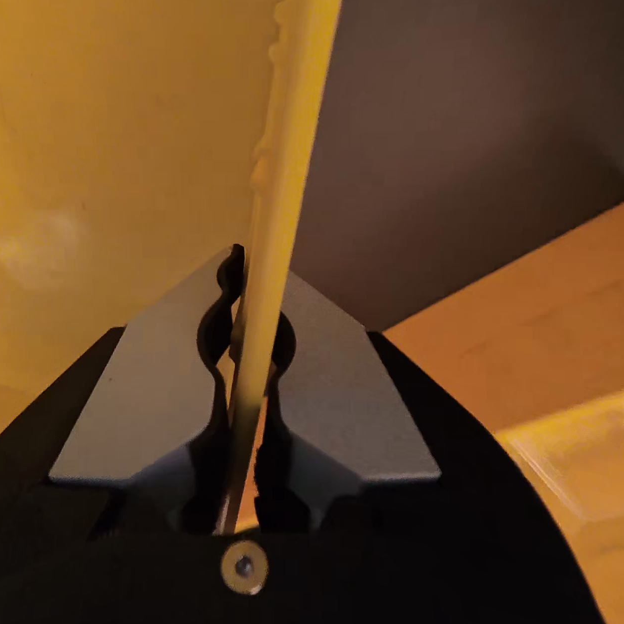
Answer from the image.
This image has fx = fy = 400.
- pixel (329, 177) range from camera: 20.1 cm.
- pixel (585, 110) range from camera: 18.5 cm.
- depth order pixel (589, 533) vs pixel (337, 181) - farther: Pixel (589, 533).
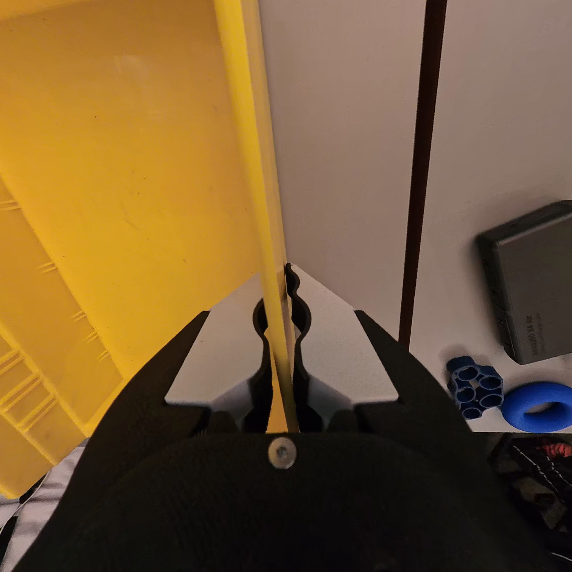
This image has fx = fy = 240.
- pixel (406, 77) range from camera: 12.0 cm.
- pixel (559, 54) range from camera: 13.0 cm.
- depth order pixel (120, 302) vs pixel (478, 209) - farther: Pixel (120, 302).
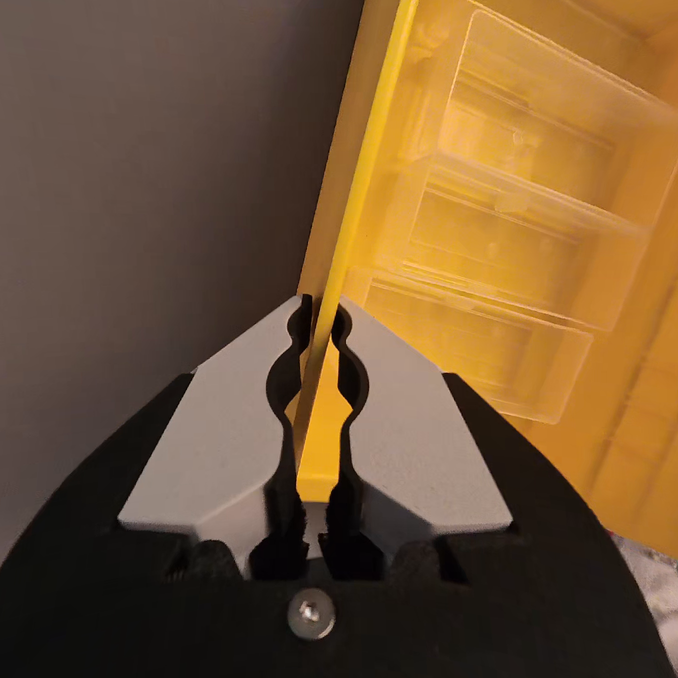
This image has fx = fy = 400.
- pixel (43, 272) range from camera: 17.8 cm.
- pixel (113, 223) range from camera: 18.2 cm.
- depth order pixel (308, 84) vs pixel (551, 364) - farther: Pixel (551, 364).
